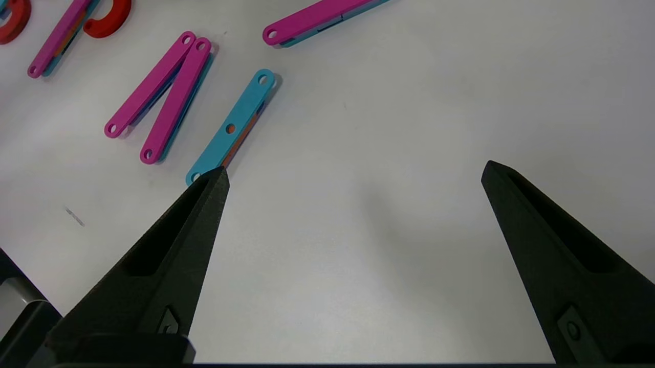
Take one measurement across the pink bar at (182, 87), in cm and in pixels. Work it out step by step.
True span: about 12.8 cm
Edge pixels: (146, 163), (206, 38)
Span in the image = sqrt((206 - 146)^2 + (163 - 38)^2) = 139 px
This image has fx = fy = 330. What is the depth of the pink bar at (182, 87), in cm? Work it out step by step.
Depth = focal length * true span / span in the image = 330 * 12.8 / 139 = 30.4 cm
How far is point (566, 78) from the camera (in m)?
0.23
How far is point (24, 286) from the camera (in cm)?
38.3
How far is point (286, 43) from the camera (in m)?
0.30
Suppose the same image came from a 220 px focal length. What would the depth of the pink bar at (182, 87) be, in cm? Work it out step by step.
Depth = focal length * true span / span in the image = 220 * 12.8 / 139 = 20.3 cm
